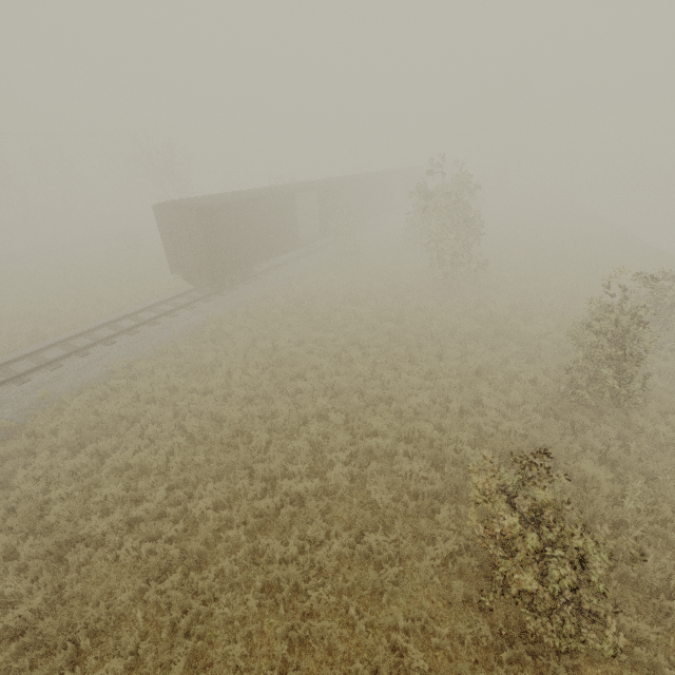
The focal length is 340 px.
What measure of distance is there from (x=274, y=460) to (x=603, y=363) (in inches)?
350

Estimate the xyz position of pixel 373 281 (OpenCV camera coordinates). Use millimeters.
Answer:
(2331, -3615, 21625)

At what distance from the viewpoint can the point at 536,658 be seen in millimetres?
5301

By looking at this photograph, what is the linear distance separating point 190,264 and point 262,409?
36.5 feet

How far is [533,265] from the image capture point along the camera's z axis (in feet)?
73.4

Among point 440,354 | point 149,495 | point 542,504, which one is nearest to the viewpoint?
point 542,504

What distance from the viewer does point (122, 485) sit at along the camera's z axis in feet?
28.4

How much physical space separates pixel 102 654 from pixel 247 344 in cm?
1038

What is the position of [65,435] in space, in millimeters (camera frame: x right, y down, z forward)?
(-7858, 2823, 9766)

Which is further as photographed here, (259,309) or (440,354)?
(259,309)

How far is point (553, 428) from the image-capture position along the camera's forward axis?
9.40 meters

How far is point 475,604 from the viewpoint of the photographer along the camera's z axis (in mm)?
6020

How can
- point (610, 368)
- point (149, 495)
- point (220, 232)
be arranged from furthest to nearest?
point (220, 232), point (610, 368), point (149, 495)

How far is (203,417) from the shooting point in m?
10.5

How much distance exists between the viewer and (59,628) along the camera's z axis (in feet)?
19.4

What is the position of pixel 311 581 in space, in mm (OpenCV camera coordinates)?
(-476, 4496, 6215)

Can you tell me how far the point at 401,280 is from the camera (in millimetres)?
21156

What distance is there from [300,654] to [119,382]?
10213mm

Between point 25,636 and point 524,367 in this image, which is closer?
point 25,636

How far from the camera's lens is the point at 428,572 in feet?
20.9

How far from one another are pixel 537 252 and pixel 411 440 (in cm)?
2058

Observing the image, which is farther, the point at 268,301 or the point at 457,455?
the point at 268,301

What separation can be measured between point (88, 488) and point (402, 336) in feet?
37.7
